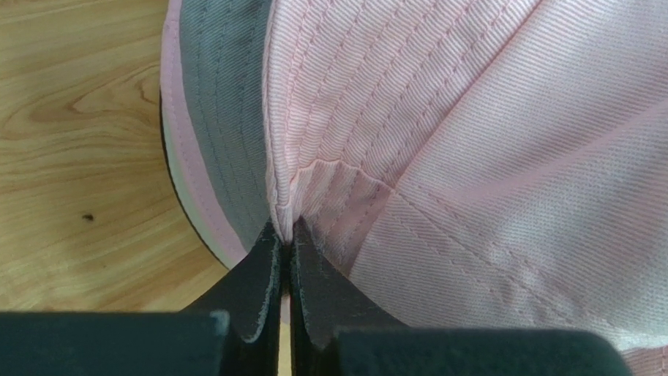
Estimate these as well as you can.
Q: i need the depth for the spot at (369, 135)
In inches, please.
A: 5.1
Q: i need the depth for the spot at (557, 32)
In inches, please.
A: 4.3
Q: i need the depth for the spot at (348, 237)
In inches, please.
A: 5.5
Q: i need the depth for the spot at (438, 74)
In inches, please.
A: 4.7
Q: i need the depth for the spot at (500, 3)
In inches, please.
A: 4.3
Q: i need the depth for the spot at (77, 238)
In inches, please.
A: 9.5
